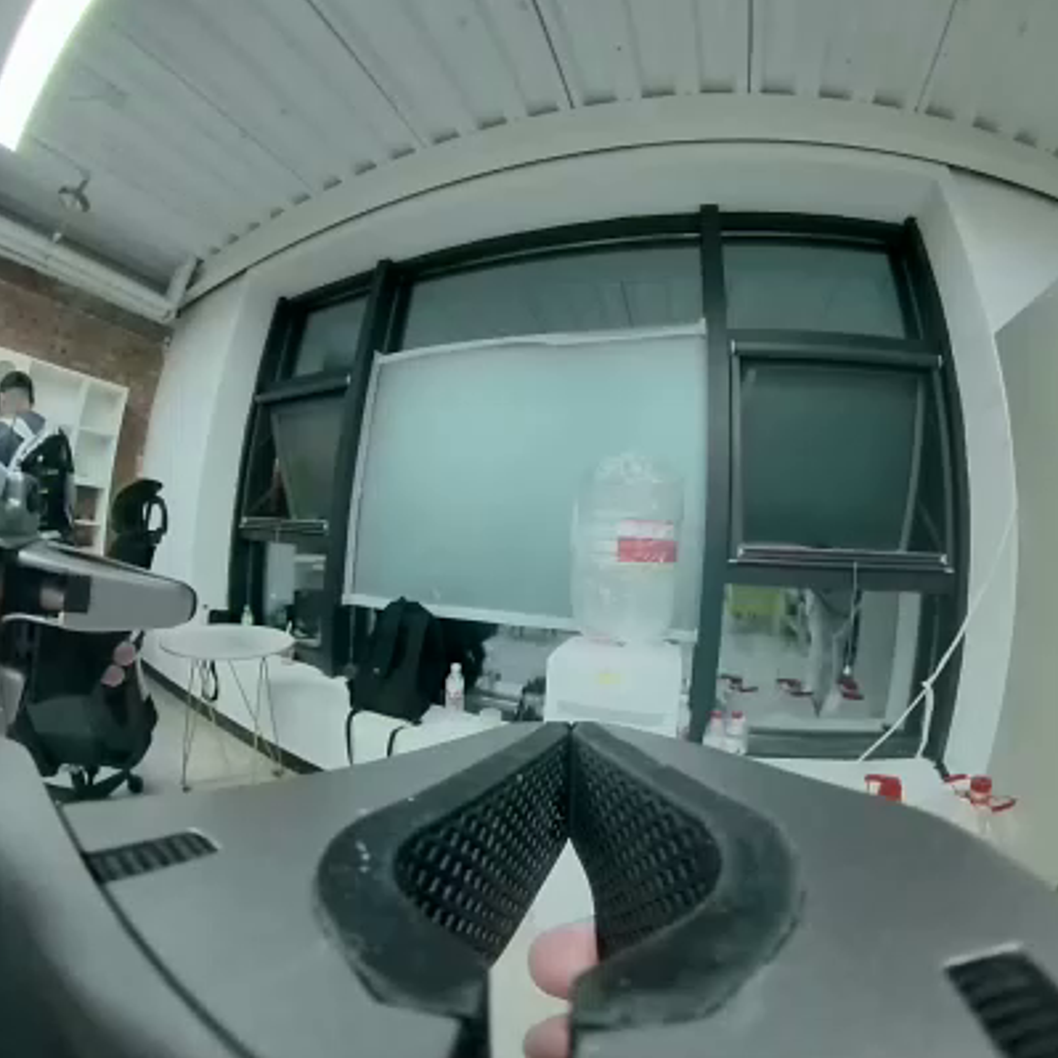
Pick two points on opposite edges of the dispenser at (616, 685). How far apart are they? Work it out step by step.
Real size ≈ 29.8 cm
Endpoints: (548, 680), (683, 690)
Apparent size = √((683 − 548)² + (690 − 680)²) = 135 px
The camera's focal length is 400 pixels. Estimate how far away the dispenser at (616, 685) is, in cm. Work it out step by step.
Depth = focal length × real size / apparent size = 400 × 29.8 / 135 = 88.3 cm
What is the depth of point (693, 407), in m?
1.474
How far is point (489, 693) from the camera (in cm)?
165.7
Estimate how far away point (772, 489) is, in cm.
137.4
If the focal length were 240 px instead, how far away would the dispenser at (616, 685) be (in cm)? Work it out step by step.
Depth = focal length × real size / apparent size = 240 × 29.8 / 135 = 53.0 cm
